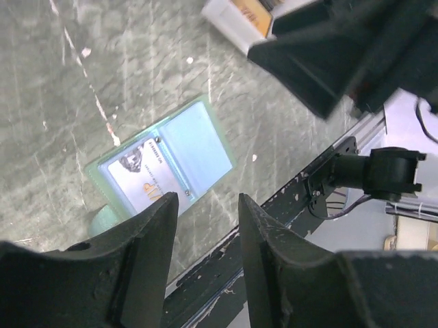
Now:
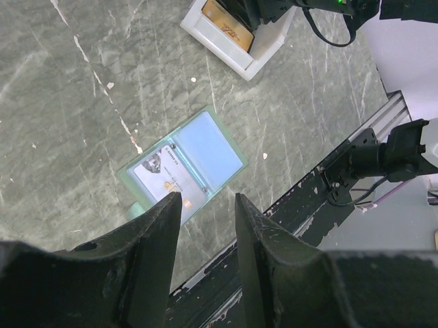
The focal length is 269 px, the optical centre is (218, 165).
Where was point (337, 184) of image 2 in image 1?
[318, 193]
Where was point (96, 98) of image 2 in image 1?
[66, 67]
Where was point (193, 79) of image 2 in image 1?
[189, 60]
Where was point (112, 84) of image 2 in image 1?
[89, 51]
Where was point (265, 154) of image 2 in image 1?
[254, 156]
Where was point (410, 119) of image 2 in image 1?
[386, 132]
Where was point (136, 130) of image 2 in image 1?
[114, 116]
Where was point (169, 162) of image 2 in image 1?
[152, 159]
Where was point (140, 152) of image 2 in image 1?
[117, 144]
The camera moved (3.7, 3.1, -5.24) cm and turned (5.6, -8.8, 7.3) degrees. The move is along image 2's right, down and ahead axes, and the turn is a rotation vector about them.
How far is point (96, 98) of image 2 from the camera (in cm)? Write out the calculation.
Match in image 1: (66, 67)
Lens distortion: small
Corrected for the turn = (66, 67) rotated by (-5.6, 8.8, -7.3) degrees = (111, 117)
Disparity in y = 117 - 98 = 19 px
Pixels from centre = 117 - 165 = -48 px
Depth = (focal length * move down - pixels from centre * move ahead) / disparity = (269 * 3.1 - (-48) * (-5.24)) / 19 = (833.9 - 251.52) / 19 = 582.38 / 19 = 30.7 cm
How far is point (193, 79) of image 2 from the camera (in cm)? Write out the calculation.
Match in image 1: (189, 60)
Lens distortion: small
Corrected for the turn = (189, 60) rotated by (-5.6, 8.8, -7.3) degrees = (220, 92)
Disparity in x = 220 - 193 = 27 px
Pixels from centre = 220 - 218 = 2 px
Depth = (focal length * move right - pixels from centre * move ahead) / disparity = (269 * 3.7 - 2 * (-5.24)) / 27 = (995.3 - (-10.48)) / 27 = 1005.78 / 27 = 37.3 cm
